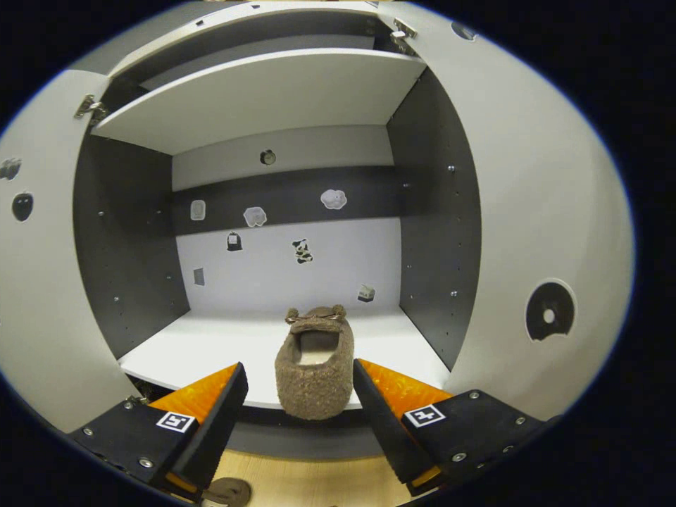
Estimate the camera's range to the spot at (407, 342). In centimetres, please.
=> The depth is 33.6 cm.
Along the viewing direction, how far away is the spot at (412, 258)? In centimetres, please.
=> That's 41.0 cm.
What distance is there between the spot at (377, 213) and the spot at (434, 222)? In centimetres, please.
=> Best guess: 17.5 cm.
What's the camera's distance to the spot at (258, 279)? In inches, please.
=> Close to 18.3 in.
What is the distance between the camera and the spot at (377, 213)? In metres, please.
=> 0.461 m or so.
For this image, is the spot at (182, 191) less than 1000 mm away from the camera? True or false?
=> True
